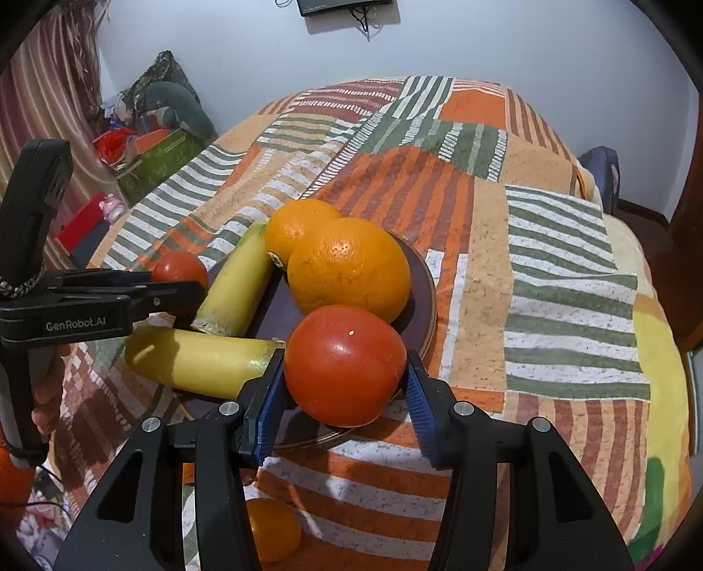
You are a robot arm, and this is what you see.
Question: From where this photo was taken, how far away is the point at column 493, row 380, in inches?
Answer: Looks like 5.1 inches.

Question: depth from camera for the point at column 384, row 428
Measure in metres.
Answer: Depth: 0.120 metres.

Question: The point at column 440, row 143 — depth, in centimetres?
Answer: About 29.5 centimetres.

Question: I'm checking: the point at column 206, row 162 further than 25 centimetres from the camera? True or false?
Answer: true

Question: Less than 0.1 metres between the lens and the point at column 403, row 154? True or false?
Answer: false

